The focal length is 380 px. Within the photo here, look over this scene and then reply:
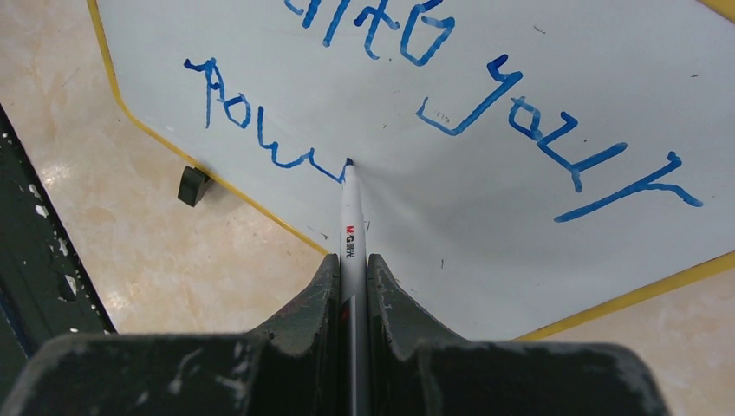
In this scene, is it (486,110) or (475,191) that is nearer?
(486,110)

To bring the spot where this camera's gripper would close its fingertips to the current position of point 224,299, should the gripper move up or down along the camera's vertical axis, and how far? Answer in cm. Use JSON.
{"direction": "down", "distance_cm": 4.7}

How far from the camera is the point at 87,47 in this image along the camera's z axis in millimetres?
280

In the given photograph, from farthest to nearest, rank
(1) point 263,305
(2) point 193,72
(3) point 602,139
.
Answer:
(1) point 263,305 → (2) point 193,72 → (3) point 602,139

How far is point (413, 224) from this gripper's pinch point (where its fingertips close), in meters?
0.052

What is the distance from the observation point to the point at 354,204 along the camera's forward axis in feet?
0.514

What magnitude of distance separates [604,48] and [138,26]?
0.681ft

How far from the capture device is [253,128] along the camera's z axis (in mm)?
200

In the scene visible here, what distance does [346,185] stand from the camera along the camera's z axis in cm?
16.7

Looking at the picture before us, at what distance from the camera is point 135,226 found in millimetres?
284

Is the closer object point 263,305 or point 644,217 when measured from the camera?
point 644,217

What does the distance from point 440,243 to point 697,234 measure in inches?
3.91

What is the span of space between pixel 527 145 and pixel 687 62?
0.157 ft

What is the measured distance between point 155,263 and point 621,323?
35.0 centimetres

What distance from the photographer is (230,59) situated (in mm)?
174

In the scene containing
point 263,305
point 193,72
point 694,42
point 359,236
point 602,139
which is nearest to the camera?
point 694,42

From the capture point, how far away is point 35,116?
284 mm

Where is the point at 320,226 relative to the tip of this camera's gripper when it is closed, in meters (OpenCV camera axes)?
(-0.026, -0.010, 0.085)

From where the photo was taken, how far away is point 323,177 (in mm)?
200

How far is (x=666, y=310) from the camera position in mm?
268

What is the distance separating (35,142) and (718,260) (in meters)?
0.414

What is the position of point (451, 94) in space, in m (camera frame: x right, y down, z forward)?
(0.030, -0.042, 0.135)

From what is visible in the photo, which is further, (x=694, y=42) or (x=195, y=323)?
(x=195, y=323)

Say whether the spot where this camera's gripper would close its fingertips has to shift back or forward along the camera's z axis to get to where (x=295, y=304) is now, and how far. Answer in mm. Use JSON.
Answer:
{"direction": "back", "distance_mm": 57}

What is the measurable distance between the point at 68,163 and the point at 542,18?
33.2cm

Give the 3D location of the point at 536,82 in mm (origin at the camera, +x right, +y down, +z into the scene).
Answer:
(54, -41, 119)

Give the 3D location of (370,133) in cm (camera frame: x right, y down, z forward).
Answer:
(0.1, -3.4, 16.5)
